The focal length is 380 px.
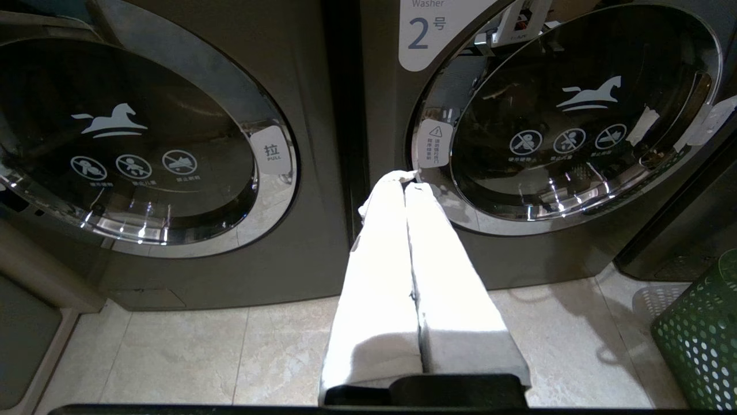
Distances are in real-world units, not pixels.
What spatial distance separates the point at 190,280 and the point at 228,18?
0.669 metres

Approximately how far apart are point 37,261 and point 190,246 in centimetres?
37.7

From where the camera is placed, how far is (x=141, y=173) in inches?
25.15

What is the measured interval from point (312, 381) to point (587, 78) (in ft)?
2.823

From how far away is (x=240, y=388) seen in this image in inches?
37.29

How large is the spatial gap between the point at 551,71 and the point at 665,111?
0.243 metres

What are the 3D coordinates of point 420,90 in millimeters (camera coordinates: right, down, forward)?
(79, -171, 542)

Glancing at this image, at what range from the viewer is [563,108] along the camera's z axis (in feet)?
1.933

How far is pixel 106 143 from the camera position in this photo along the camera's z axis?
0.592m

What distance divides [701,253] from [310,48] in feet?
3.545

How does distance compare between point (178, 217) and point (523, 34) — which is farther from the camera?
point (178, 217)

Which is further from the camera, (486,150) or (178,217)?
(178,217)

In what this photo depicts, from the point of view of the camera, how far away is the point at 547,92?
0.564 m

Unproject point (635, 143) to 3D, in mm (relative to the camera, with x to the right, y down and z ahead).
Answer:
(480, -116, 665)

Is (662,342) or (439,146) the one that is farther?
(662,342)

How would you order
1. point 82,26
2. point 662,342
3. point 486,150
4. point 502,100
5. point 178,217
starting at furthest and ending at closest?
point 662,342
point 178,217
point 486,150
point 502,100
point 82,26

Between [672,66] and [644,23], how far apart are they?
0.361 feet

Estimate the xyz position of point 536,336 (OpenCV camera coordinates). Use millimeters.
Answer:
(453, 334, 992)

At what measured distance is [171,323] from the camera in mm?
1055

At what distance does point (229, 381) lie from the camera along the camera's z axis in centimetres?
95.8

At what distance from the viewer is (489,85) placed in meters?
0.544

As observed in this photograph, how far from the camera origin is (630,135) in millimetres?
648

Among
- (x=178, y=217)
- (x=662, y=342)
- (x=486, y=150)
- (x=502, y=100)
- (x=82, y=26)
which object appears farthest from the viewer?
(x=662, y=342)
